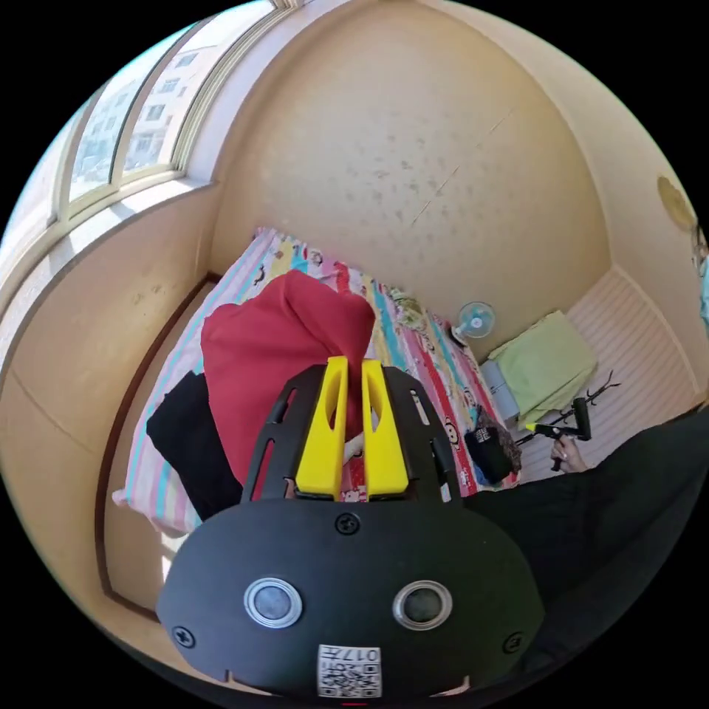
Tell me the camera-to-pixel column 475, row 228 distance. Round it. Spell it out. One hundred thirty-eight centimetres
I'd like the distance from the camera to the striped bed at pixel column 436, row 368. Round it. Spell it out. One hundred forty-five centimetres
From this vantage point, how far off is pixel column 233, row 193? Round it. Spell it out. One hundred ten centimetres
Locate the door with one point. No door in this image
